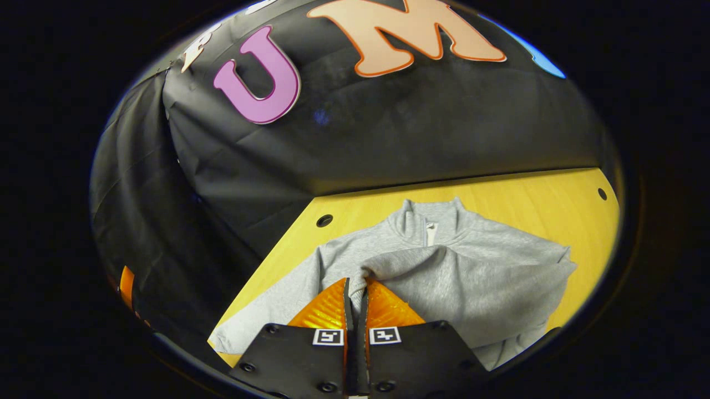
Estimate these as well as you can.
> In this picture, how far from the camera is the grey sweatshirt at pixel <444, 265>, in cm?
Relative to the camera, the grey sweatshirt at pixel <444, 265> sits at a depth of 18 centimeters.
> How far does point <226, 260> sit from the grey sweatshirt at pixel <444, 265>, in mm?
The grey sweatshirt at pixel <444, 265> and point <226, 260> are 941 millimeters apart.
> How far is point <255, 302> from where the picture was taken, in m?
Point <255, 302> appears at a camera distance of 0.30 meters.
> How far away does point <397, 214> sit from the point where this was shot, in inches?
Point <397, 214> has a depth from the camera of 15 inches.
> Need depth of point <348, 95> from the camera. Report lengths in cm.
Point <348, 95> has a depth from the camera of 34 centimeters.
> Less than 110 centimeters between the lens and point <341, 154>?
Yes
